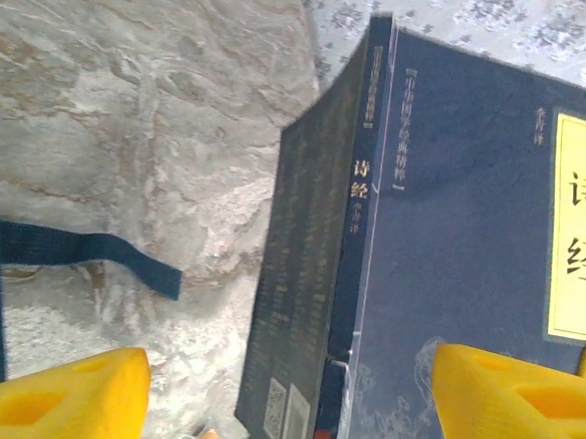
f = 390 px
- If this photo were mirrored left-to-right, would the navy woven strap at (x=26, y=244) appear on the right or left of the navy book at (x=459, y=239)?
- Right
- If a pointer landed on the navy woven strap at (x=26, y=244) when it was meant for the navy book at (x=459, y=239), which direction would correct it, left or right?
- Right
